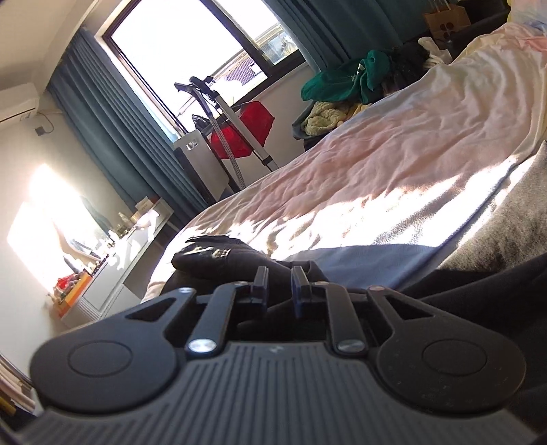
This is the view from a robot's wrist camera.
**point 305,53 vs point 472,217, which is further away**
point 305,53

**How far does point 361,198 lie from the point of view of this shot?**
0.37 m

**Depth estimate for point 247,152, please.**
1.44 m

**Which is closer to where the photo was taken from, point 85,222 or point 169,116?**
point 85,222

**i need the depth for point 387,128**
0.47 m

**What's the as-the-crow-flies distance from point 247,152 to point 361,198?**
1.16 m

